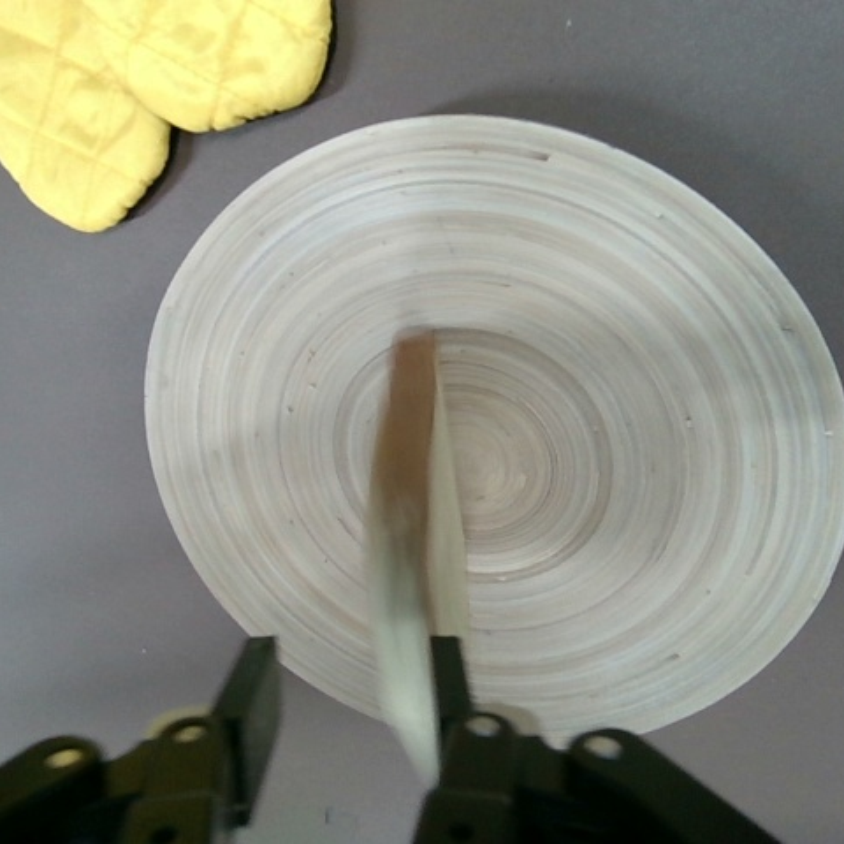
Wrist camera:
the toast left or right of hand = right
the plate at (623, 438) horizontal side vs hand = right
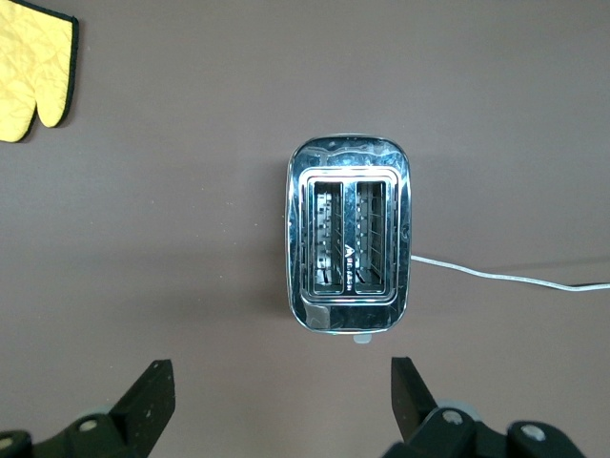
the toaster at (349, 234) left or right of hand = right
